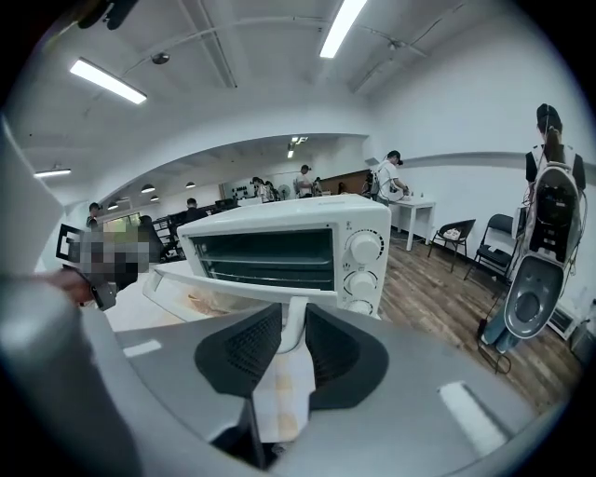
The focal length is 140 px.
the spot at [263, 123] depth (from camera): 221.1 centimetres
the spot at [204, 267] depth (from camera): 31.7 centimetres
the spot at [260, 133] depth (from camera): 227.1 centimetres
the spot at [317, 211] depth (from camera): 18.8 centimetres
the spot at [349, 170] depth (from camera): 393.6 centimetres
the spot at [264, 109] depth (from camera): 211.5 centimetres
